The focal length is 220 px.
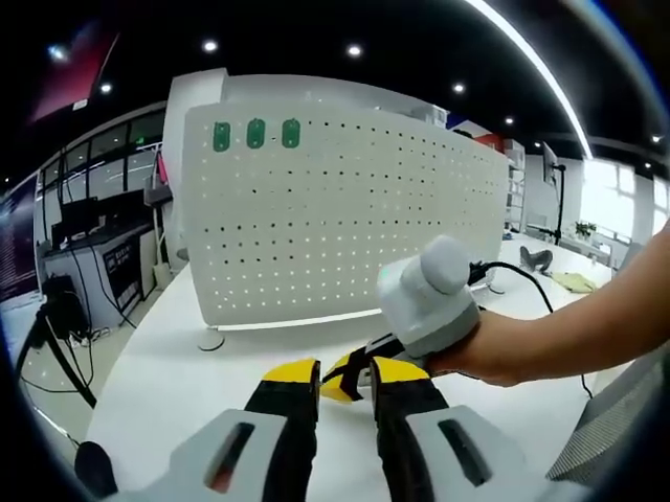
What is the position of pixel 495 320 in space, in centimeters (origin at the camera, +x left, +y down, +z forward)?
(-12.8, 5.3, 14.5)

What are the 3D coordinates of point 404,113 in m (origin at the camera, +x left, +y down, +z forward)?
(-0.968, -2.163, 2.753)

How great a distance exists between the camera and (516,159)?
10.619ft

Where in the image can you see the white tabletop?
(179, 388)

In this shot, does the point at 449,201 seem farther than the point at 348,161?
Yes

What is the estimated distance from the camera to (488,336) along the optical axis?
137mm

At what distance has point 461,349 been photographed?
0.461ft

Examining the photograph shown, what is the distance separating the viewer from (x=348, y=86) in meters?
2.397

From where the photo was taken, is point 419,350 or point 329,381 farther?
point 329,381

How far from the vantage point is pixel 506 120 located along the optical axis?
9.234ft

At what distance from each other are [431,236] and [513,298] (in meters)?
0.324

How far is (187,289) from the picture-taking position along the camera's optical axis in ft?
1.535

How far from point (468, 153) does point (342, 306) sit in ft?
1.359

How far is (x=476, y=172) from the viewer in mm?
403

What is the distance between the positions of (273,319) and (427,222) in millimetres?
333

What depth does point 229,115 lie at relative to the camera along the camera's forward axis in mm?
241

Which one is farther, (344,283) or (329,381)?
(344,283)

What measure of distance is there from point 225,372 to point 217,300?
0.403ft
